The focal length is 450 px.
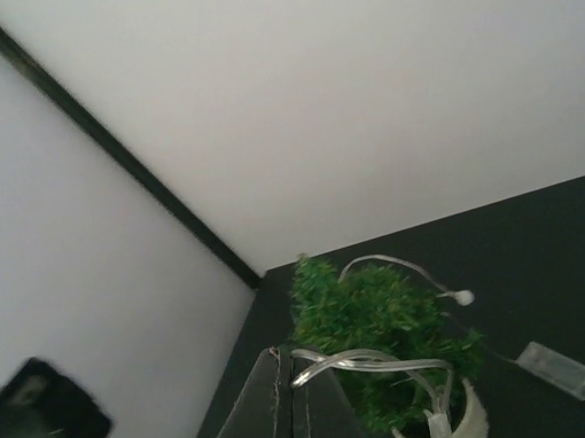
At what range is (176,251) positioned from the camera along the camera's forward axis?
101.2 centimetres

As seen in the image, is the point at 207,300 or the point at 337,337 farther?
the point at 207,300

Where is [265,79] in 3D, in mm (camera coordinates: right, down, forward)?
(-45, -232, 745)

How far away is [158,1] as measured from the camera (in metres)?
0.701

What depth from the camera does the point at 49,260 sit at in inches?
31.17

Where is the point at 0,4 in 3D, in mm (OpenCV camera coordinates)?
(-535, -394, 793)

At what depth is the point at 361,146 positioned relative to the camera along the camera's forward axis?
78.4cm

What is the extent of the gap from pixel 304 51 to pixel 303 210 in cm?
34.6

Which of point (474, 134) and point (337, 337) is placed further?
point (474, 134)

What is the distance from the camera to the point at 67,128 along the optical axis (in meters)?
0.889

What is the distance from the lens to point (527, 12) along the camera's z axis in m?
0.568

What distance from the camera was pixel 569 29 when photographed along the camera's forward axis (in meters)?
0.568

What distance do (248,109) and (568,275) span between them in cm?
55.4

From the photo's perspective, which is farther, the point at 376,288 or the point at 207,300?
the point at 207,300

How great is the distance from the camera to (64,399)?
10.37 inches

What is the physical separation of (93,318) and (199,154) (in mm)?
376

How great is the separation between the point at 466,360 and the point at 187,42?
627 millimetres

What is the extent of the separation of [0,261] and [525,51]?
0.860 meters

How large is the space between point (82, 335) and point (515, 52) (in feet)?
2.723

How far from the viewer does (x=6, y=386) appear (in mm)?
239

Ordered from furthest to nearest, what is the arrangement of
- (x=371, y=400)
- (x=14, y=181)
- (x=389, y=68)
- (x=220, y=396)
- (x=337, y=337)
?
(x=220, y=396) > (x=14, y=181) > (x=389, y=68) > (x=337, y=337) > (x=371, y=400)

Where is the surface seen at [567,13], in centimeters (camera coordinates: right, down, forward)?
(33.8, -25.3, 55.6)

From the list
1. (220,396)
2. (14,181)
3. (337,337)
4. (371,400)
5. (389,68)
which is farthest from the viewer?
(220,396)
